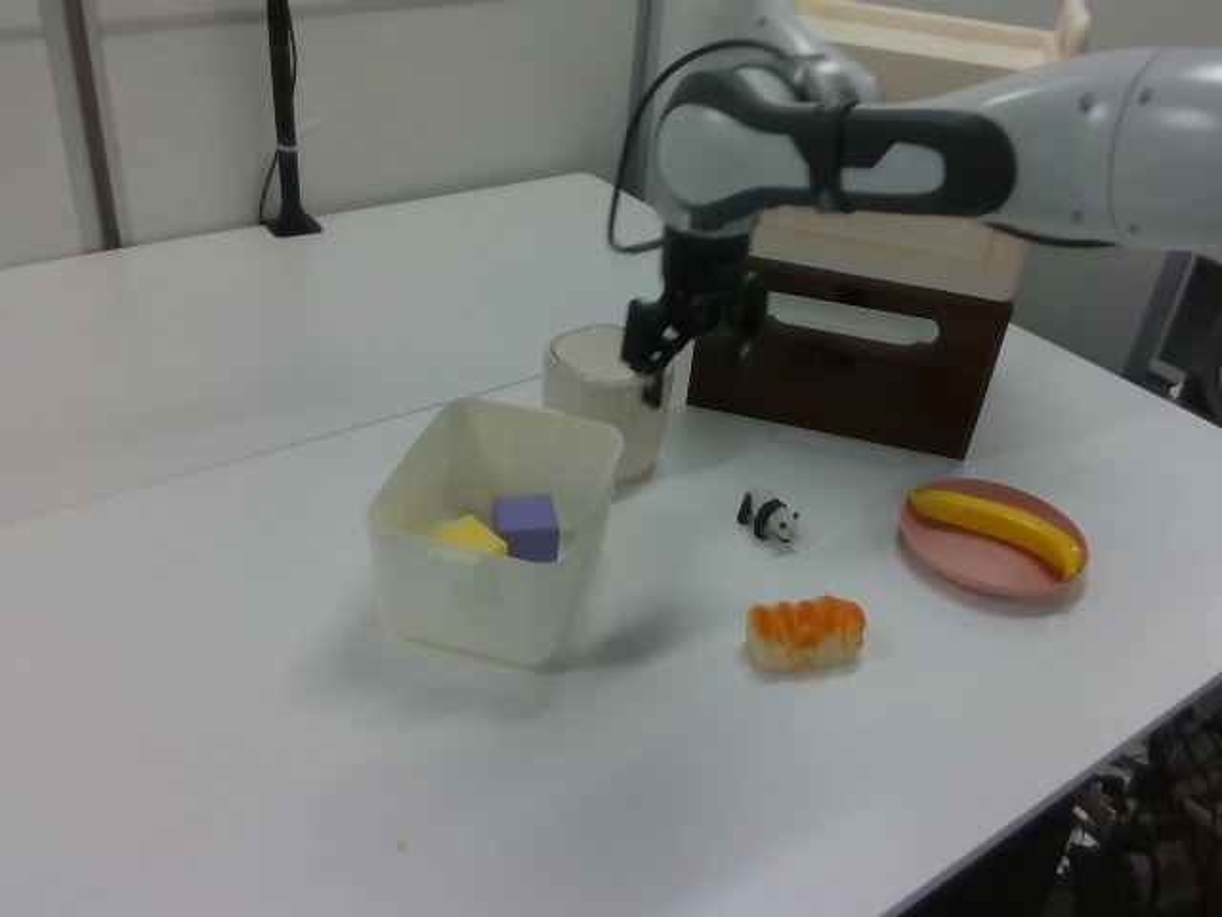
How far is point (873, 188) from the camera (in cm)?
70.5
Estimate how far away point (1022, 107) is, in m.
0.66
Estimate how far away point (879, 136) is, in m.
0.69
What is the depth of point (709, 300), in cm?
99.8
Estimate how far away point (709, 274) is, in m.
0.95
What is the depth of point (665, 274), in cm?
97.8
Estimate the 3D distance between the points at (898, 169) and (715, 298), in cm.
32.4
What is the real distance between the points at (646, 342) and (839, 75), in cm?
26.9
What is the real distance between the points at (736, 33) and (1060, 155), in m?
0.29
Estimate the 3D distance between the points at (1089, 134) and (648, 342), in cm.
41.8
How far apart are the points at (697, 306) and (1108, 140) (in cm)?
41.2
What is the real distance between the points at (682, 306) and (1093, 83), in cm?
40.5
